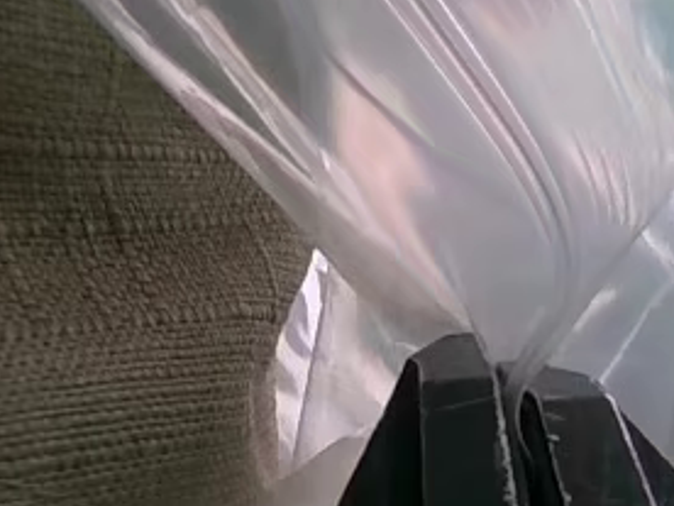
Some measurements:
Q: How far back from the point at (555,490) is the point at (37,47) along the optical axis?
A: by 5.0 cm
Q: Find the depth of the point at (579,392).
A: Roughly 8.2 cm.
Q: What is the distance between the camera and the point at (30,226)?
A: I'd say 11.4 cm.
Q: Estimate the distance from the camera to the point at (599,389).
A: Around 8.3 cm.
